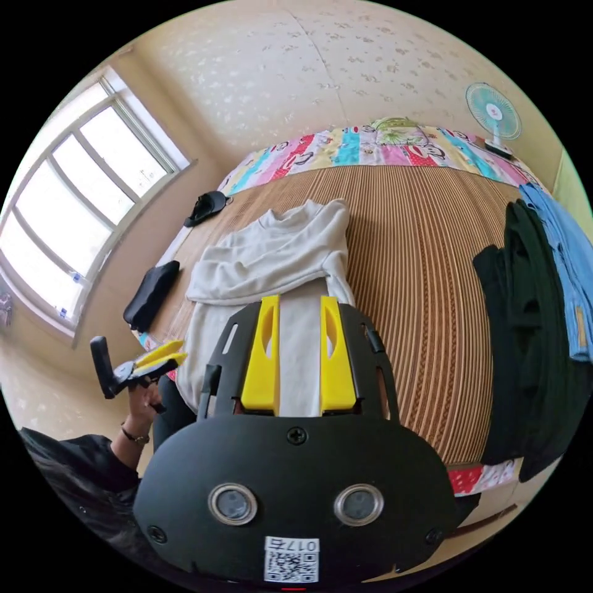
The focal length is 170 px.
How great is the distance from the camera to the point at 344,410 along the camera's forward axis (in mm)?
58

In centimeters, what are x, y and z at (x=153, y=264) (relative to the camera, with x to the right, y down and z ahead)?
(-105.1, -27.3, 99.6)

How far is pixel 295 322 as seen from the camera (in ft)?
0.98

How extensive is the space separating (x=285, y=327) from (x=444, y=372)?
0.866ft

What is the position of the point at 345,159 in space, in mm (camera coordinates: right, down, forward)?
(199, -586, 558)

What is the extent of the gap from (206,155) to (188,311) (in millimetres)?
1617

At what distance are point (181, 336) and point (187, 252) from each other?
16.80 inches

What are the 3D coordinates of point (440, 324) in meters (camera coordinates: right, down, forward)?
(0.219, 0.034, 0.212)

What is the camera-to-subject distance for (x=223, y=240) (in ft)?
1.62

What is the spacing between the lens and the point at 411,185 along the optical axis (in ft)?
1.22

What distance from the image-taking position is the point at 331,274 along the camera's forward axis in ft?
0.93

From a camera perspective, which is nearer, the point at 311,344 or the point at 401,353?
the point at 401,353

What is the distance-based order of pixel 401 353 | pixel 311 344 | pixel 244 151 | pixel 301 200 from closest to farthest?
pixel 401 353 < pixel 311 344 < pixel 301 200 < pixel 244 151

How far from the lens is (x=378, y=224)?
13.63 inches

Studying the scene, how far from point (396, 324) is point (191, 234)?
3.037 ft

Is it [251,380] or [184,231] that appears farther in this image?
[184,231]

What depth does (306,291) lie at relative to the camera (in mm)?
318

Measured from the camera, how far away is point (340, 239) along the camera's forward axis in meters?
0.32

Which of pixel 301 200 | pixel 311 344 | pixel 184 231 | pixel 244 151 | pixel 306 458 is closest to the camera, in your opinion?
pixel 306 458

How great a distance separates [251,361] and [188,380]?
0.37 metres

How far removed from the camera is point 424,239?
28.6 centimetres

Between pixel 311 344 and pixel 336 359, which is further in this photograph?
pixel 311 344
